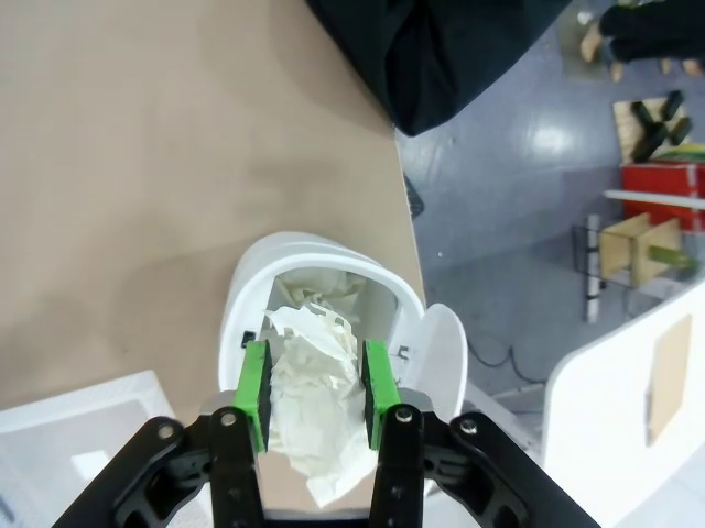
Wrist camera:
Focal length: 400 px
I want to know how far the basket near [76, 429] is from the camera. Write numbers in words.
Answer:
thirty-four centimetres
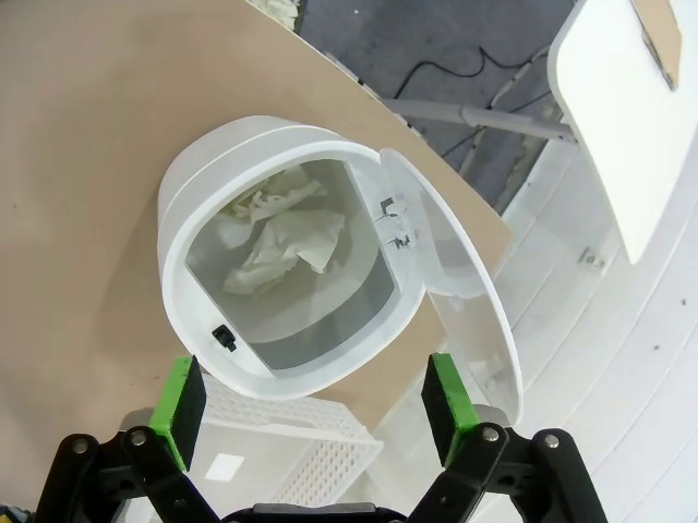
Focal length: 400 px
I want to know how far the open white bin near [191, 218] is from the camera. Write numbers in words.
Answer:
fifteen centimetres
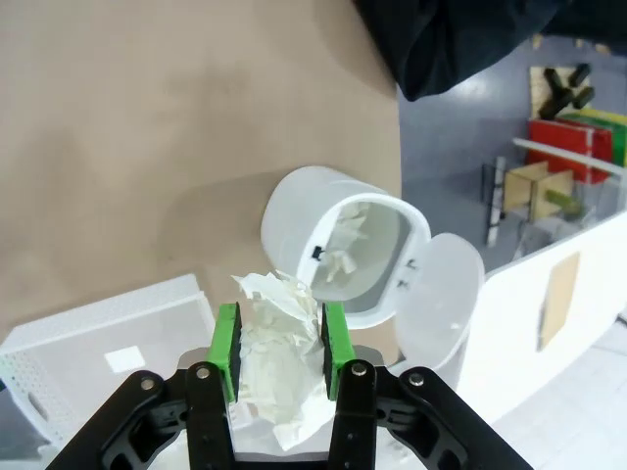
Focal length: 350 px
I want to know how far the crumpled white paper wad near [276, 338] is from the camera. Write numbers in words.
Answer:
thirteen centimetres
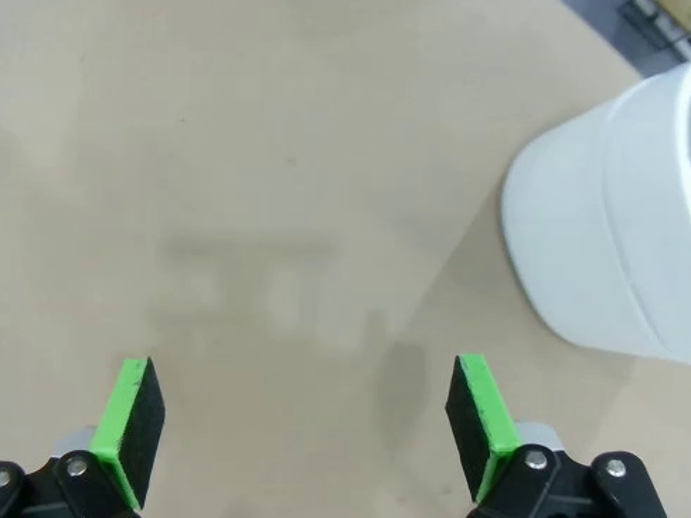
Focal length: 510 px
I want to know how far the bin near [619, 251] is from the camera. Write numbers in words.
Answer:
nineteen centimetres
